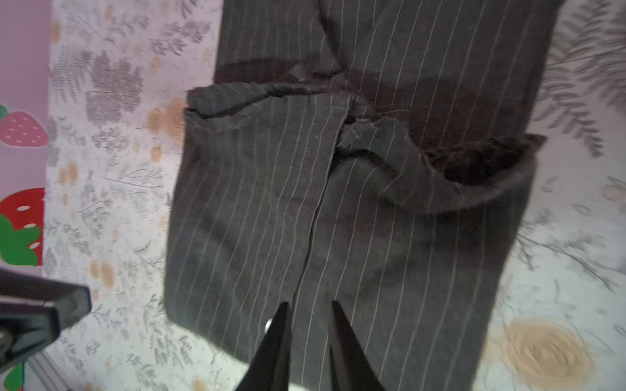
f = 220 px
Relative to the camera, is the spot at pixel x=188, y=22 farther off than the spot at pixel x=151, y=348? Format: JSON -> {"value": false}
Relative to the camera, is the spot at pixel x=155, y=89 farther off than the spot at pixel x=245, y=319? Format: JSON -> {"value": true}
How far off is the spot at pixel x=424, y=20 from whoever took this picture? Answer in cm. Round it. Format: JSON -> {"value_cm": 15}
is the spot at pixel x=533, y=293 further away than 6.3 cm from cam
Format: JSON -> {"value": true}
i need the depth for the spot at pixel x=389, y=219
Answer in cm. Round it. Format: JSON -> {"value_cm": 13}
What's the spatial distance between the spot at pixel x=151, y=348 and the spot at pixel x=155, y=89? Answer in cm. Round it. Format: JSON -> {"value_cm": 32}
